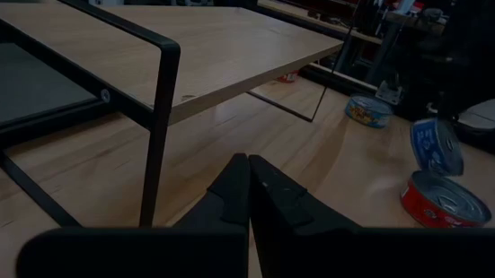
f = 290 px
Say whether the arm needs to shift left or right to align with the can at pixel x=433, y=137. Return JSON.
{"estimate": "right"}
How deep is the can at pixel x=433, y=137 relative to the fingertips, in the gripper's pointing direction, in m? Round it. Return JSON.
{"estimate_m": 0.25}
